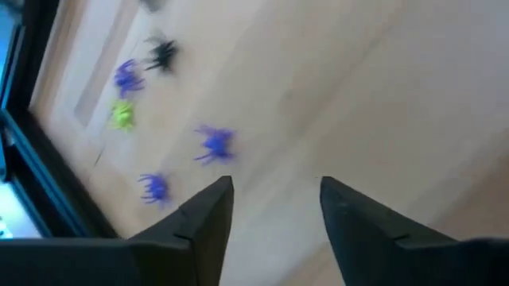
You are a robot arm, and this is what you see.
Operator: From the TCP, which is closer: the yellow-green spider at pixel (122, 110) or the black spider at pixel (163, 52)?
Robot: the black spider
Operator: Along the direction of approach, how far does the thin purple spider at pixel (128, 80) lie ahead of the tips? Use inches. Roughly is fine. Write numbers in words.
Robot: five inches
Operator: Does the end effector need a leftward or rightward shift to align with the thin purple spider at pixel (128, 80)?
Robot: left
